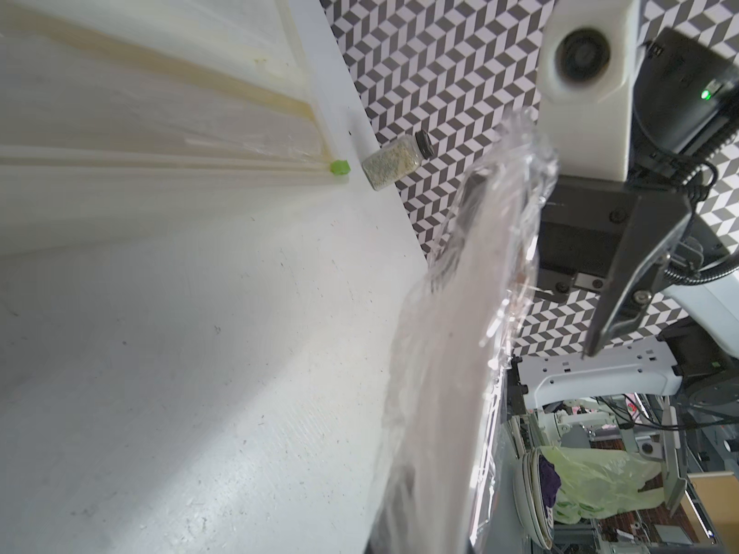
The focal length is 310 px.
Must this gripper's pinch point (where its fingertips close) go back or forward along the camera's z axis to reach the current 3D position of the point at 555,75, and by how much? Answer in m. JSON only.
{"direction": "forward", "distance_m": 0.048}

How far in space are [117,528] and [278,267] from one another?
20.1cm

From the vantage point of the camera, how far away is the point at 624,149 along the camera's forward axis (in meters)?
0.14

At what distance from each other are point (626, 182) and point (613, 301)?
73mm

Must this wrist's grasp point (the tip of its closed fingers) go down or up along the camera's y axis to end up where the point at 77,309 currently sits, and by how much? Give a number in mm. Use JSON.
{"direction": "up", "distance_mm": 36}

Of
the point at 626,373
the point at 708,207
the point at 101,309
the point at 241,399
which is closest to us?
the point at 101,309

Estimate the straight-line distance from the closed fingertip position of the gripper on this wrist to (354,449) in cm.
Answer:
25.7

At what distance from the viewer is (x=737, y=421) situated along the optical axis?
1.058 ft

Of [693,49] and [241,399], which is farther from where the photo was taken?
[241,399]

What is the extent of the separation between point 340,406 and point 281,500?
0.10m

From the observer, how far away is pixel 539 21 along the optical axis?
532mm

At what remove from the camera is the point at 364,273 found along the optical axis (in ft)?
1.45

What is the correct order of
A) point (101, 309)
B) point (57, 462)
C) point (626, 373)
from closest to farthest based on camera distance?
point (57, 462), point (101, 309), point (626, 373)

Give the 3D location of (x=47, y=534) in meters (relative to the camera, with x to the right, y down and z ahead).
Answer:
(-0.146, 0.109, 0.146)

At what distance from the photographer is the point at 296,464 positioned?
26.0cm

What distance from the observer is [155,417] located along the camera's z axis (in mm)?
193

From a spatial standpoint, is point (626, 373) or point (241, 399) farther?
point (626, 373)

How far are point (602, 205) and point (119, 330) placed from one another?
0.913 ft

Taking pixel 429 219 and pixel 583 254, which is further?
pixel 429 219

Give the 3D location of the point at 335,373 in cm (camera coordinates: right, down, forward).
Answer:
(-3.5, 9.8, 33.2)

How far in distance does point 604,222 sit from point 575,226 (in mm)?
13

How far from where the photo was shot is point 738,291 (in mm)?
256

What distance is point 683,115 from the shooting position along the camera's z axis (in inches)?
6.94

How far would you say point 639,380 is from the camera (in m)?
0.35

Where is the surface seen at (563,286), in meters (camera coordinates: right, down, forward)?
(0.119, 0.006, 0.183)

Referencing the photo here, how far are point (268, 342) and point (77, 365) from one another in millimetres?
124

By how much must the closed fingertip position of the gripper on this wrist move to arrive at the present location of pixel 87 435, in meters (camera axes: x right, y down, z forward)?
(-0.151, 0.024, 0.073)
